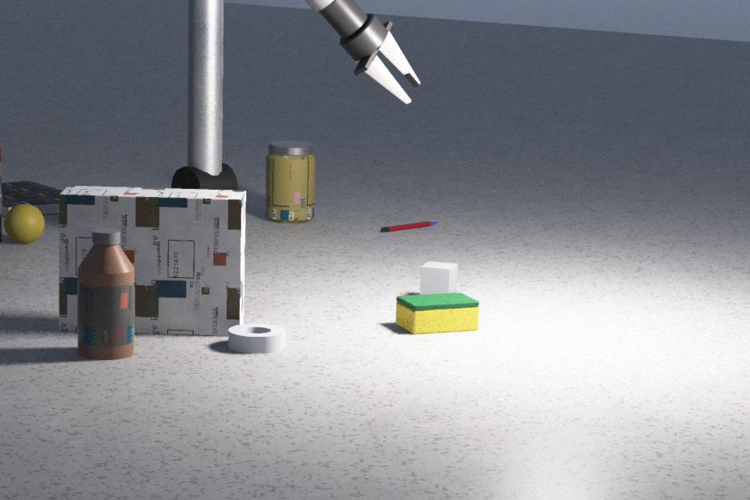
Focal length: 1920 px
<question>Estimate, in the real 3D scene, the distance from the pen at pixel x=407, y=226 to the jar at pixel x=290, y=182. No need to be exact. Spell it out.</question>
<answer>nineteen centimetres</answer>
<question>Is the jar at pixel x=290, y=182 farther from the camera than the sponge at pixel x=437, y=313?</question>
<answer>yes</answer>
<question>In this image, is the pen at pixel x=407, y=226 over 500 centimetres away from the camera?</question>
<answer>no</answer>
